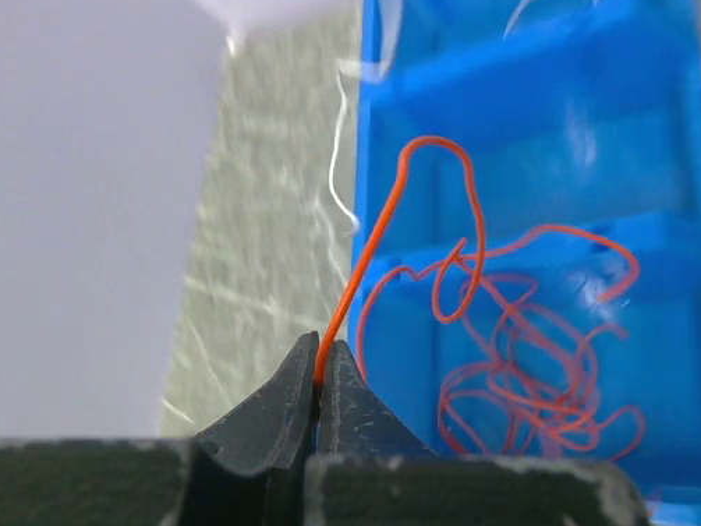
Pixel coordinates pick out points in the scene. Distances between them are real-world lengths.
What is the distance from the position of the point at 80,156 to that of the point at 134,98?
0.348ft

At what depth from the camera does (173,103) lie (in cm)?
69.1

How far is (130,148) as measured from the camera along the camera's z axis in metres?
0.64

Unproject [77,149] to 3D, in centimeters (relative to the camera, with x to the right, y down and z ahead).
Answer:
(-29.2, -12.0, 58.3)

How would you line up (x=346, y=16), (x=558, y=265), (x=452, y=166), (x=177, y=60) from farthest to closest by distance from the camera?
1. (x=177, y=60)
2. (x=346, y=16)
3. (x=452, y=166)
4. (x=558, y=265)

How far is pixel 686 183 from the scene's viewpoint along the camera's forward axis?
0.40 metres

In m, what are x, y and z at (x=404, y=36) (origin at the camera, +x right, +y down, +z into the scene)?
(0.048, -0.199, 0.488)

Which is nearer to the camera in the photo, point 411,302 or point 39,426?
point 411,302

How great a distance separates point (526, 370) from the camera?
420 millimetres

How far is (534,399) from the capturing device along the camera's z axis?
1.346 feet

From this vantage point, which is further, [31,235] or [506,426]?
[31,235]

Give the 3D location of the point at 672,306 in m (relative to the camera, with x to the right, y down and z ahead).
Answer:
(0.225, 0.030, 0.377)

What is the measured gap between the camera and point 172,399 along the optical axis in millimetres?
632

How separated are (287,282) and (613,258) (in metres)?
0.35

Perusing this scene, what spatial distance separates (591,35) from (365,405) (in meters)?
0.35

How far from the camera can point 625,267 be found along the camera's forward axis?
32.6 cm

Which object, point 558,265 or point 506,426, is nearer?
point 558,265

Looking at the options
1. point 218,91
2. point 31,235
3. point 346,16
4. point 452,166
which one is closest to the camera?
point 452,166

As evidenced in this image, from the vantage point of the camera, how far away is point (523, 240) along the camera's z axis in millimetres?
341

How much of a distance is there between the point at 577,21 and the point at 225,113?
19.32 inches

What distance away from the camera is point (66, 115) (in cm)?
57.6

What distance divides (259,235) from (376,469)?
1.990ft

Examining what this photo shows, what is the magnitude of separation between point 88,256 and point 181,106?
9.25 inches
